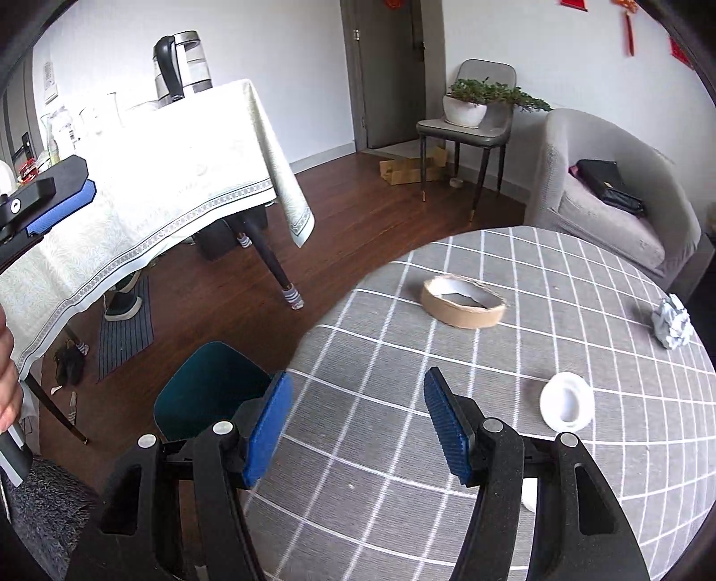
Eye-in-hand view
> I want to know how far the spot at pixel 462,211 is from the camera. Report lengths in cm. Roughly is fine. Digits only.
130
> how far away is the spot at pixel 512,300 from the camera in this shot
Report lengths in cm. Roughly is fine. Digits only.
20
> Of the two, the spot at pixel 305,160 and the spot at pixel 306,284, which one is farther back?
spot at pixel 305,160
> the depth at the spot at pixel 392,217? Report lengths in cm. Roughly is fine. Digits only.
130
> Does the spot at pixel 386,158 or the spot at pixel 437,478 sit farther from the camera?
spot at pixel 386,158
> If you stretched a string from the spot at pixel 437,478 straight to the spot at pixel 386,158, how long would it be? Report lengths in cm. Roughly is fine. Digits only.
224
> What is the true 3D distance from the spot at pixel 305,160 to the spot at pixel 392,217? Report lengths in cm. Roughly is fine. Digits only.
108
